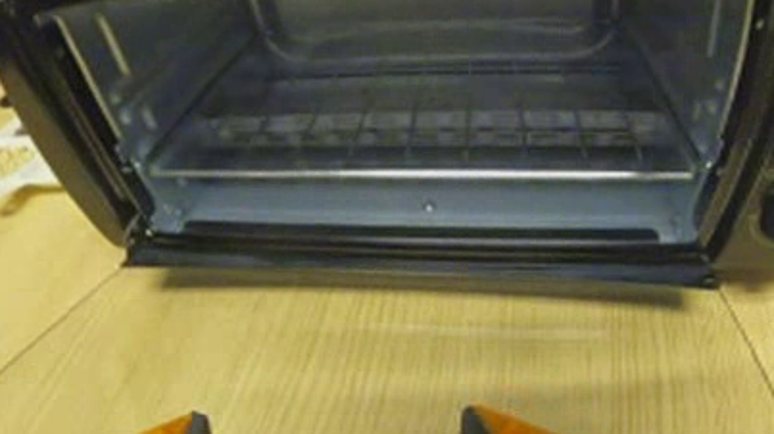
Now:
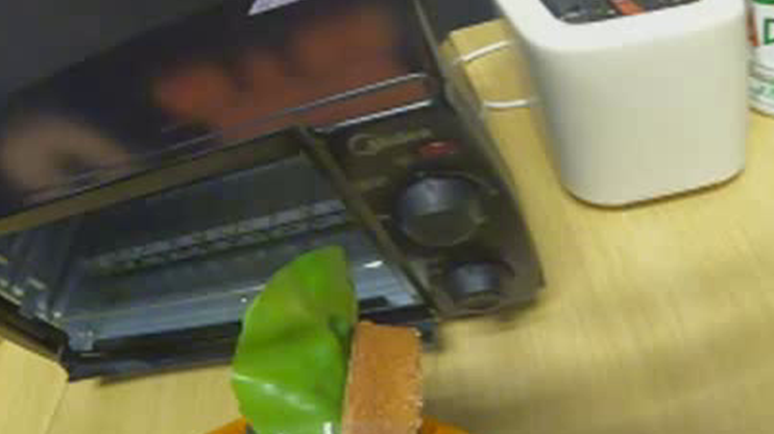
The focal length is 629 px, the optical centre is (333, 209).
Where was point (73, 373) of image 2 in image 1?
[135, 259]
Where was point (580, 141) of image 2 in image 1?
out of view
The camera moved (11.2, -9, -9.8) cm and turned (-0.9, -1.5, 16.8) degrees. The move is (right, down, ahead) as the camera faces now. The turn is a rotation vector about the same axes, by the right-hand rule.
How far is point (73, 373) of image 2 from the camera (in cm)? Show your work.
In image 1: (135, 259)
Lens distortion: too large to triangulate
Estimated depth: about 42.7 cm
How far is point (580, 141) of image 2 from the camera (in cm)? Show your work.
In image 1: out of view, so can't triangulate
Estimated depth: about 31.9 cm
